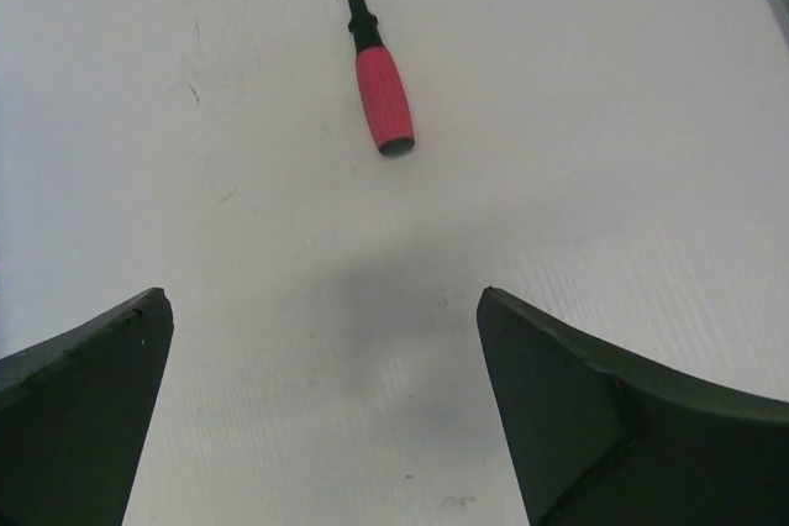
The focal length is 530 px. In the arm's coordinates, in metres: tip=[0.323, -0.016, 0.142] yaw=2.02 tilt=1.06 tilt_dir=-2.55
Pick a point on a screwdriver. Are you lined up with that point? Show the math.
Screwdriver: pixel (382, 93)
Spot straight below the gripper: (392, 309)
Gap right in the picture: about 0.002 m
Gap up in the picture: about 0.107 m
Picture right, in the arm's axes = (cos(yaw), sin(yaw)) = (cos(2.02), sin(2.02)) = (-0.434, 0.901)
Picture up, in the arm's axes = (-sin(yaw), cos(yaw)) = (-0.901, -0.434)
Move = gap right * picture right + gap up * picture up = 0.002 * (-0.434, 0.901) + 0.107 * (-0.901, -0.434) = (-0.097, -0.045) m
Goal = tip + move = (0.323, -0.016) + (-0.097, -0.045) = (0.226, -0.061) m
Distance to move = sqrt((-0.097)^2 + (-0.045)^2) = 0.107 m
Lined up (within 0.02 m)? 0.107 >= 0.02, so no
